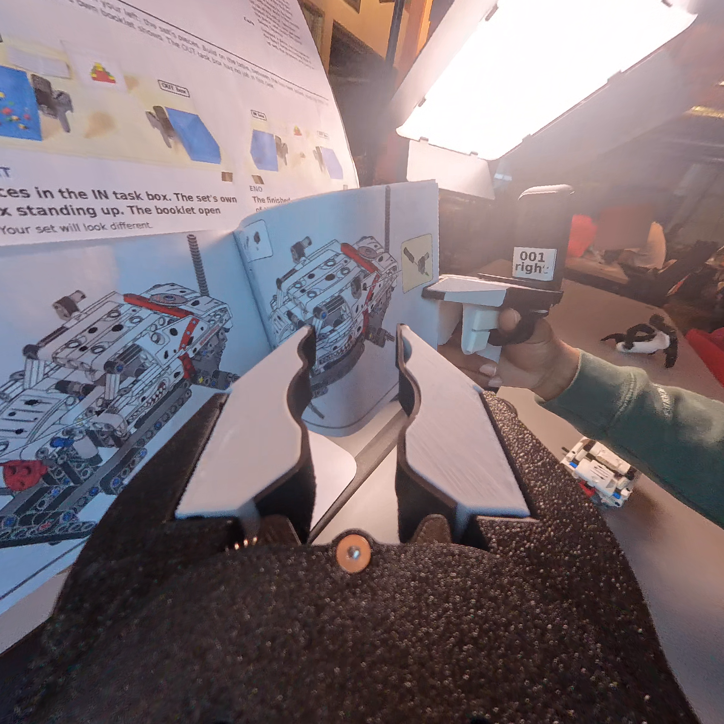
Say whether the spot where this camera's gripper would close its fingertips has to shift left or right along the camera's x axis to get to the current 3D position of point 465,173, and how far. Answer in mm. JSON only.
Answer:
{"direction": "right", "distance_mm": 176}

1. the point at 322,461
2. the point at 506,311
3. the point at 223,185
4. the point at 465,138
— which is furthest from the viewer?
the point at 465,138

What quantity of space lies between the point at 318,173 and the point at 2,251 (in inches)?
8.53

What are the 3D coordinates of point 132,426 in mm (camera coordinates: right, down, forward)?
(-113, 32, 149)

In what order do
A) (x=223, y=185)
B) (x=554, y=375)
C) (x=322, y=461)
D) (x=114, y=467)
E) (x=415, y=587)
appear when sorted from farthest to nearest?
(x=322, y=461) → (x=554, y=375) → (x=223, y=185) → (x=114, y=467) → (x=415, y=587)

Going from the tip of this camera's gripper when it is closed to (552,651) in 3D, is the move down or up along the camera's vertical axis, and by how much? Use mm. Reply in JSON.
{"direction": "down", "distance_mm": 54}

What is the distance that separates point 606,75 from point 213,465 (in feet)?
1.914

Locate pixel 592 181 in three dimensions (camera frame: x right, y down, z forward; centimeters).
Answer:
(276.8, -215.8, 364.0)

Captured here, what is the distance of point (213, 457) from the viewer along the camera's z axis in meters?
0.074

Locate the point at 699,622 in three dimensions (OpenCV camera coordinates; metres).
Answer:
(0.351, 0.271, 0.316)

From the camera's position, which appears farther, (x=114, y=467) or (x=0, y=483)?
(x=114, y=467)

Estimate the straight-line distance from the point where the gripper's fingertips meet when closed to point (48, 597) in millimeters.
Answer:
333

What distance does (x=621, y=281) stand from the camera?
7.507 feet

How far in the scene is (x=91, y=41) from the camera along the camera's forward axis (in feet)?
0.456

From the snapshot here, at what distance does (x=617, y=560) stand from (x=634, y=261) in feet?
12.808

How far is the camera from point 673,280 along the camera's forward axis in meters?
2.663

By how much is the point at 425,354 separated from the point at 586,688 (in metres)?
0.086

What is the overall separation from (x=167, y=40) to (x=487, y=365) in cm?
30.8

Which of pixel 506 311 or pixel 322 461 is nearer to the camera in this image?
pixel 506 311

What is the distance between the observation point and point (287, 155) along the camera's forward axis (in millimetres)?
235

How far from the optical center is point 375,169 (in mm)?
461

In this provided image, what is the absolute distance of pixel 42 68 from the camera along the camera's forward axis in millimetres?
126

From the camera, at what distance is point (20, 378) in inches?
4.65

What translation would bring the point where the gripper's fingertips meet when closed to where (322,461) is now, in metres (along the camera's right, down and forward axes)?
(-0.051, 0.143, 0.240)

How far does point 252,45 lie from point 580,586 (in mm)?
329

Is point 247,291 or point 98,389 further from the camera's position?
point 247,291

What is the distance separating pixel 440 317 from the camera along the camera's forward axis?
253mm
